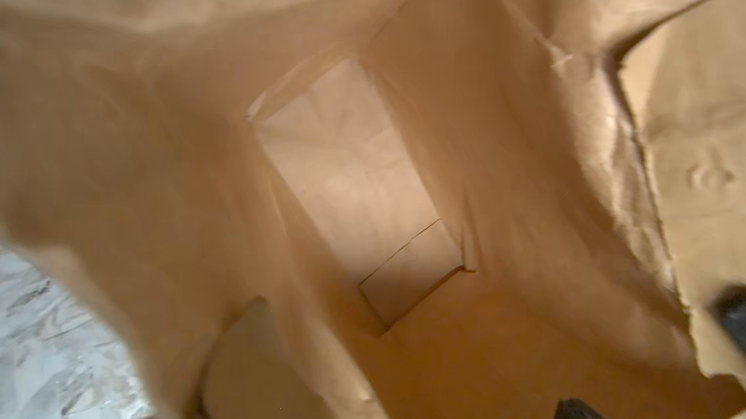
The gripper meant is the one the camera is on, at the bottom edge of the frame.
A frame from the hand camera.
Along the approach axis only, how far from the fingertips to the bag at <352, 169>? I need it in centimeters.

The axial distance from the jaws to the bag at <352, 169> is 21 cm.

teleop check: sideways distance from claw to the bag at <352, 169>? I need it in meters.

The side-to-side move that centers the gripper on the bag at <352, 169> is 0.04 m left.

